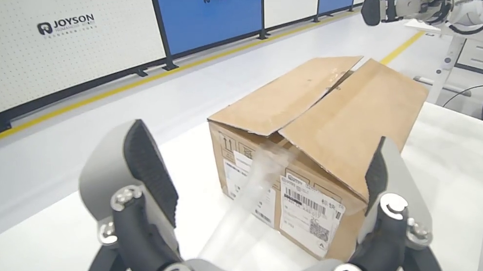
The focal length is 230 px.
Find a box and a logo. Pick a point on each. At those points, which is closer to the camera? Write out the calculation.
Box: at (330, 113), depth ≈ 29.9 cm
Logo: at (85, 22), depth ≈ 181.4 cm
Compare the depths: 29.9 < 181.4
Answer: box
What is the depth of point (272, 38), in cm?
337.3
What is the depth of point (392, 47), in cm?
304.3
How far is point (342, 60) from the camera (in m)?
0.451
